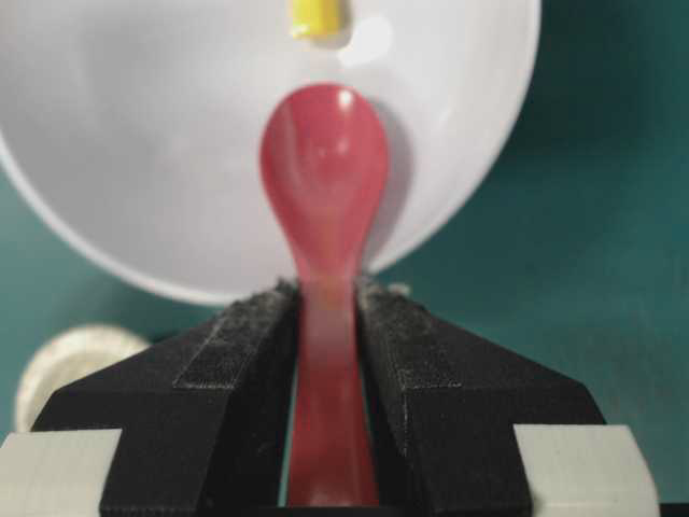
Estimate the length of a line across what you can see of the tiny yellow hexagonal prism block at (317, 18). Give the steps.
Actual size ~ 1.7 cm
Opposite edges: (292, 18), (340, 18)
Size in the image = 340 - 292 = 48 px
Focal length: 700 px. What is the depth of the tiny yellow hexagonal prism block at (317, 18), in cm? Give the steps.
Depth = focal length * actual size / size in the image = 700 * 1.7 / 48 = 24.8 cm
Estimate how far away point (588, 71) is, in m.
0.238
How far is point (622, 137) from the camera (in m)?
0.238
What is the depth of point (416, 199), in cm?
21.5
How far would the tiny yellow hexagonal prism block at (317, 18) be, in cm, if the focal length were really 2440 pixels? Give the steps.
Depth = focal length * actual size / size in the image = 2440 * 1.7 / 48 = 86.4 cm
